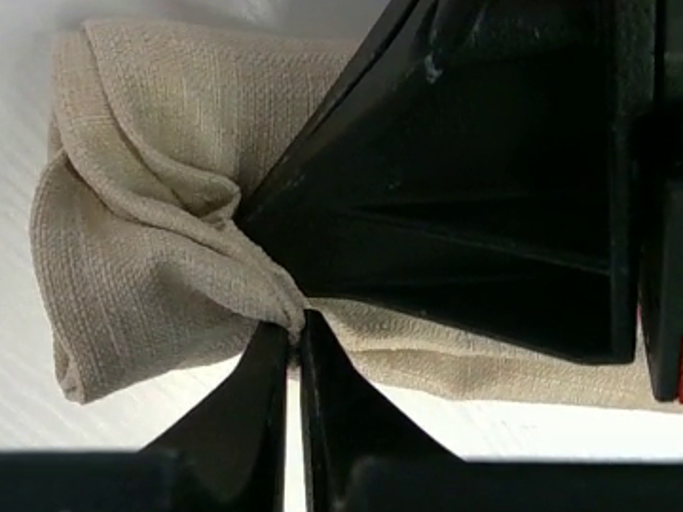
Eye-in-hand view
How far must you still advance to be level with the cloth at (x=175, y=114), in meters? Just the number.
0.029
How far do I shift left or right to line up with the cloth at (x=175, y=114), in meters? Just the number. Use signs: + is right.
-0.022
